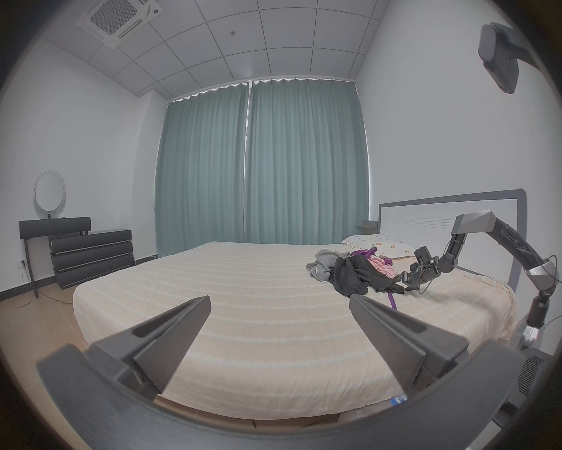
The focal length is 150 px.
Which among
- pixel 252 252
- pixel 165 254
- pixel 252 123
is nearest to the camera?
pixel 252 252

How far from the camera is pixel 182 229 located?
2.116 m

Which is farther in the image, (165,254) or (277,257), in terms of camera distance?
(165,254)

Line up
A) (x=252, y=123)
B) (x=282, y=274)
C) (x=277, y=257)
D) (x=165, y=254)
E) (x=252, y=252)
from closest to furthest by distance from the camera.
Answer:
(x=282, y=274) < (x=277, y=257) < (x=252, y=252) < (x=252, y=123) < (x=165, y=254)

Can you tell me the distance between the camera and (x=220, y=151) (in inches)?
77.96

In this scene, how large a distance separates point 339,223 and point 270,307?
1.706 metres

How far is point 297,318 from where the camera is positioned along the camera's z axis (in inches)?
16.61

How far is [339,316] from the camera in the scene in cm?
41.6

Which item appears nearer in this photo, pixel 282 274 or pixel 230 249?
pixel 282 274

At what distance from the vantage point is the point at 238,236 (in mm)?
2050

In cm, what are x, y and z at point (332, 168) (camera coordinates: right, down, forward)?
(69.9, -75.7, 188.9)

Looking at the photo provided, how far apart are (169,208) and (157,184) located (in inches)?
20.72

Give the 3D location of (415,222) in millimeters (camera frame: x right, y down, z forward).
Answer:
(1093, -18, 972)

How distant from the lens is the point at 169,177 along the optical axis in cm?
206.8

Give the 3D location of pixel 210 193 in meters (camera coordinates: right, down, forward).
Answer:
(-0.999, -0.453, 2.035)

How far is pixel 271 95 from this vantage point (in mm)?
1855

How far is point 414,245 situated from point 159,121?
154.07 inches

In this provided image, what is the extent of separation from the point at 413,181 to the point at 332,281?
1.145m

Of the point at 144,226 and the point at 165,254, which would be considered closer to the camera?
the point at 144,226

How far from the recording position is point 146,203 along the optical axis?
1936 mm

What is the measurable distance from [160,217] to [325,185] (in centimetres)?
263.6

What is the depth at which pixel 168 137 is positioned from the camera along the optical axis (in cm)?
202.4

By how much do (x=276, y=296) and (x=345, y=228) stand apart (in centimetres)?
167.6
